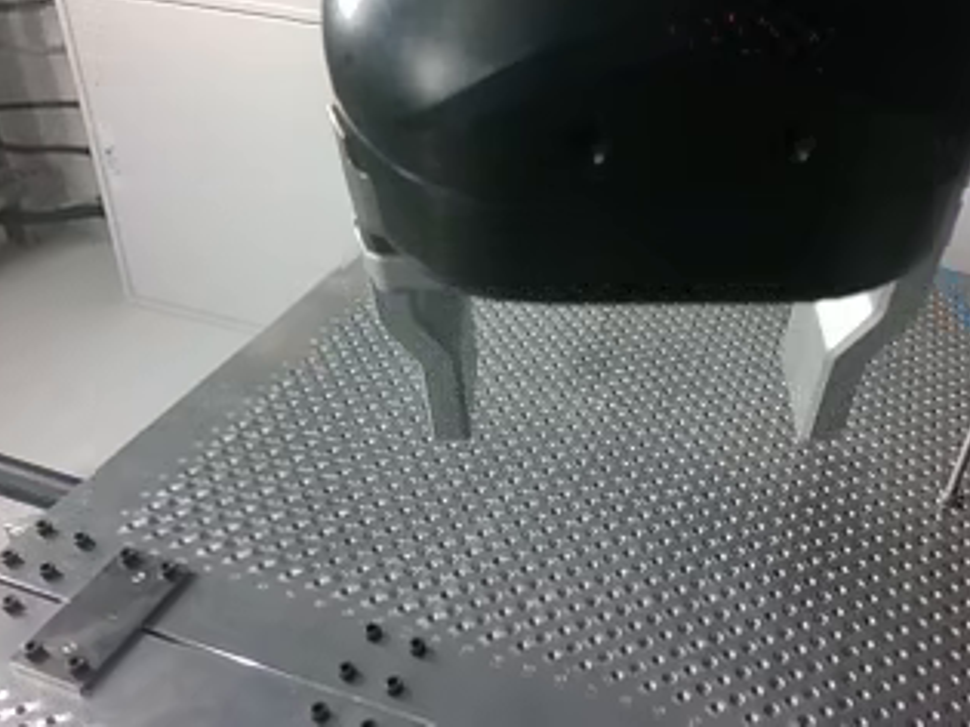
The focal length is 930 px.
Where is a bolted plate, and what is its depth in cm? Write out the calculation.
Location: (97, 620)
Edges: (44, 680), (162, 554)
Size in pixels = √((162 − 44)² + (680 − 554)²) = 173 px
Real size ≈ 10.0 cm
Distance = focal length × real size ÷ size in pixels = 930 × 10.0 ÷ 173 = 53.8 cm
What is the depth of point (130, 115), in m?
1.882
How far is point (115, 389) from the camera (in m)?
1.918
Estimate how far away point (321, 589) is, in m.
0.597
